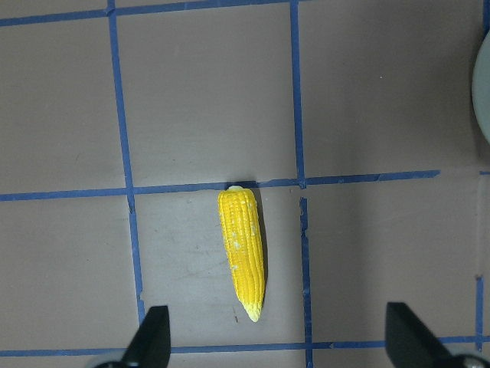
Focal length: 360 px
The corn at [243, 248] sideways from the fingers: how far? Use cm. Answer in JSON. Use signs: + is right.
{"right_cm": -1.9}
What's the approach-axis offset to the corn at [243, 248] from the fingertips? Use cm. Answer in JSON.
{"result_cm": 29.0}
